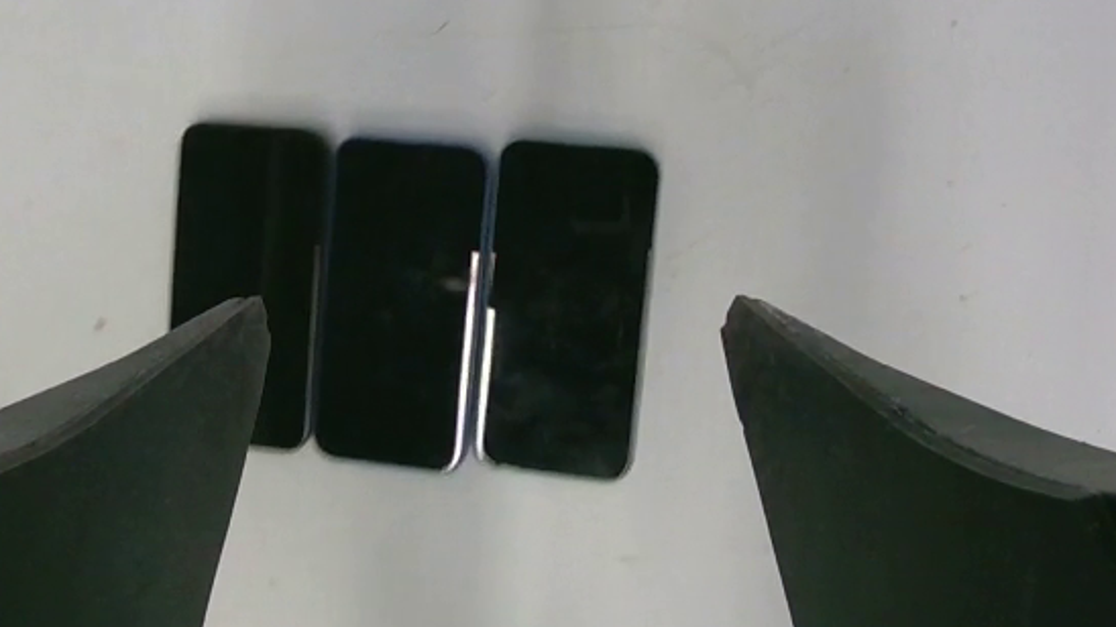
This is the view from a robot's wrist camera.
To grasp the phones, what opening width is needed in inches?
2.6 inches
distance from camera to the phones in inches?
14.1 inches
The length of the phones is what in inches?
5.7 inches
